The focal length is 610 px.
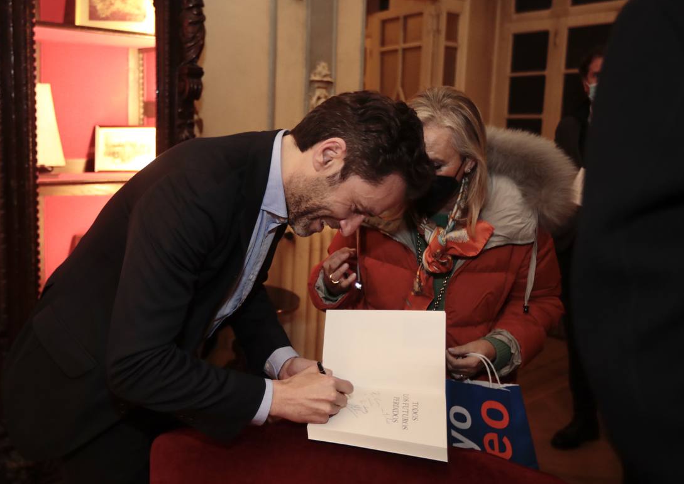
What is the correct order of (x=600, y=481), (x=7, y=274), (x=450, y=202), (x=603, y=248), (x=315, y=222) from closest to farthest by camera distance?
(x=603, y=248), (x=315, y=222), (x=450, y=202), (x=7, y=274), (x=600, y=481)

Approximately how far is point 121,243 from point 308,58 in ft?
7.39

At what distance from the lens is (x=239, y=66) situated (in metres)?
3.02

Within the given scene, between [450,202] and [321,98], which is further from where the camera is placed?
[321,98]

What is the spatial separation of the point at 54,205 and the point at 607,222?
223cm

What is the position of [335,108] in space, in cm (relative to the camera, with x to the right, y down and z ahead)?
(-1, -27, 124)

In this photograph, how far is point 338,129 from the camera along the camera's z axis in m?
1.21

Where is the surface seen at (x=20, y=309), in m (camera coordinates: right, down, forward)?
(-1.17, 0.25, 2.17)

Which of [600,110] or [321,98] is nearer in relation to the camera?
[600,110]

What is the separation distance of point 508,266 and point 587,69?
1662 mm

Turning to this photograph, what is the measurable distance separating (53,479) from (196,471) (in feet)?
5.42

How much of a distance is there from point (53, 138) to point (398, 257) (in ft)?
4.74

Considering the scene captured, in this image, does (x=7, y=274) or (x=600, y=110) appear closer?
(x=600, y=110)

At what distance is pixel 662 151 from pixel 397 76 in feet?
16.9

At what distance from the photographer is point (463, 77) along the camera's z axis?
534 centimetres

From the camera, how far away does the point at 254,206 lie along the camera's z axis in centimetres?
117

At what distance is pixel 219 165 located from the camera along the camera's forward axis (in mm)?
1140

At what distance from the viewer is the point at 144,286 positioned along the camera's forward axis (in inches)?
39.9

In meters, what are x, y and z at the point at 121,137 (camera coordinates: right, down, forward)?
(-0.90, -0.43, 2.45)

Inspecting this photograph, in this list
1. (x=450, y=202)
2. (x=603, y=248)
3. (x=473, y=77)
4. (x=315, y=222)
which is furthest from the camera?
(x=473, y=77)

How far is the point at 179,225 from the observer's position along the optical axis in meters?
1.04

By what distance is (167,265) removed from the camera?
3.36 feet

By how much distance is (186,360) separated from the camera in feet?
3.51
